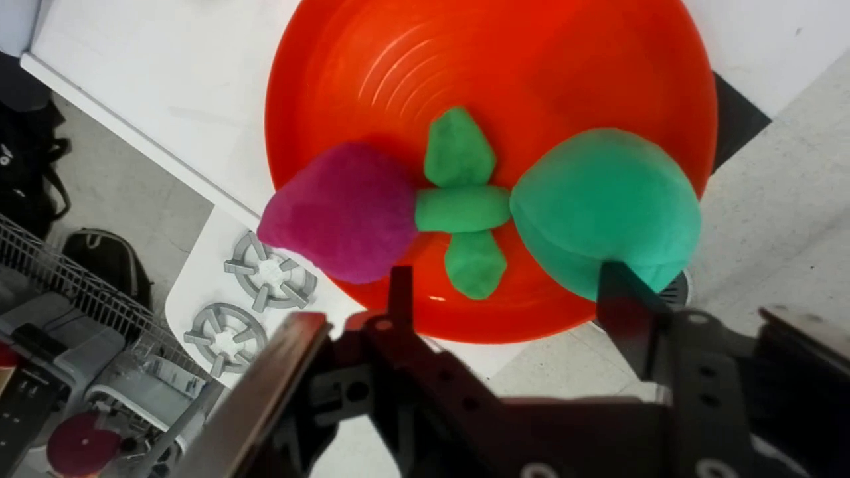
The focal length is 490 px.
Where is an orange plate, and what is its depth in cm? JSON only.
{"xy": [531, 66], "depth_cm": 19.9}
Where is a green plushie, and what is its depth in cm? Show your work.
Position in the image: (608, 205)
Endpoints: (550, 150), (669, 281)
Size in pixels = √((669 − 550)² + (281 − 150)²) = 177 px
Actual size ≈ 6.2 cm
Depth = focal length × actual size / size in pixels = 490 × 6.2 / 177 = 17.2 cm
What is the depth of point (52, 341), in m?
1.16
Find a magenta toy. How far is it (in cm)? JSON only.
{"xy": [349, 212], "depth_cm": 19.6}
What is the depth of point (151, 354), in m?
1.29
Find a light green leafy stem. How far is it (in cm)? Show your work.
Position in the image: (462, 208)
Endpoints: (457, 290), (469, 115)
Size in pixels = √((469 − 457)² + (290 − 115)²) = 175 px
Actual size ≈ 7.8 cm
Depth = focal length × actual size / size in pixels = 490 × 7.8 / 175 = 21.8 cm
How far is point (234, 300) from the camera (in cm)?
76.3
